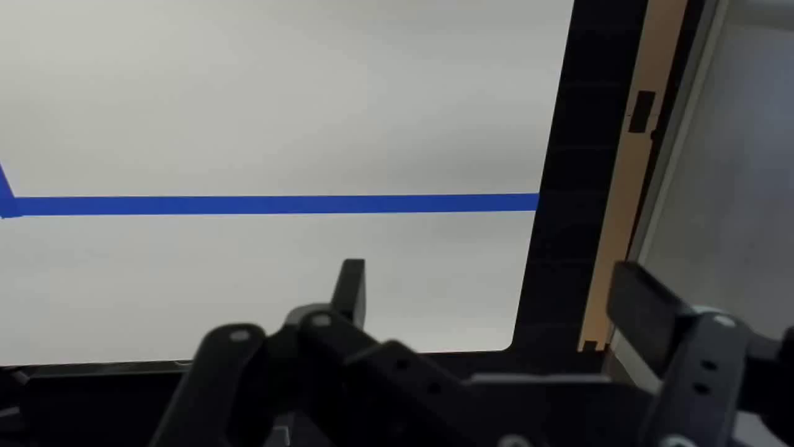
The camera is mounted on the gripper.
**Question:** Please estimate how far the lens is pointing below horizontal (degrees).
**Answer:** 61

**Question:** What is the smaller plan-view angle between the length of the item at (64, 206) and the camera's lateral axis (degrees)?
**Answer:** 1

